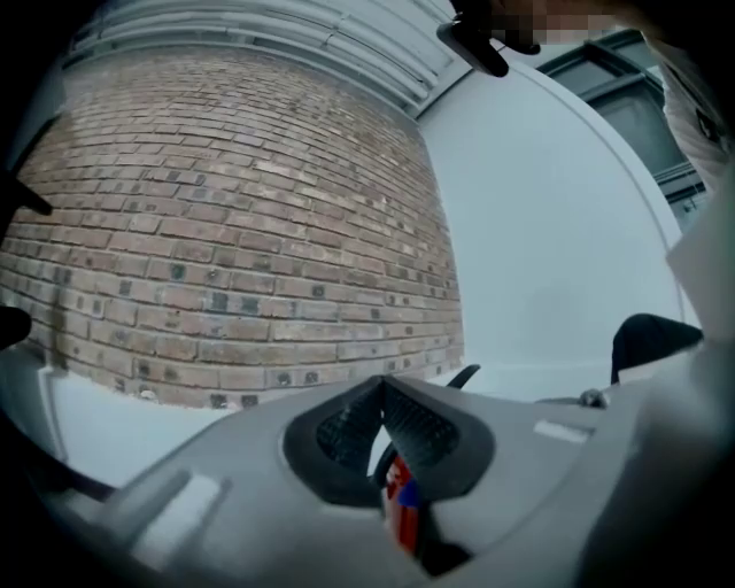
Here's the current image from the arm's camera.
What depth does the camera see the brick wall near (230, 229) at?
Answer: 14.5 inches
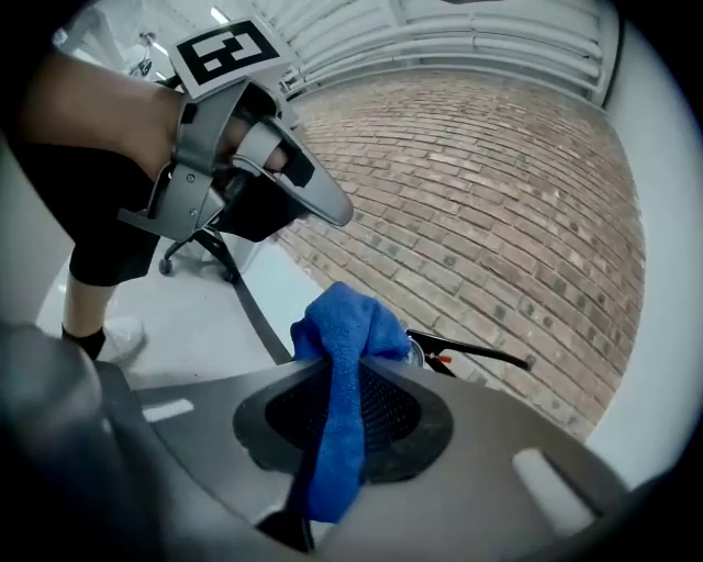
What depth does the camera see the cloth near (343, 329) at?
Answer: 4.2 inches
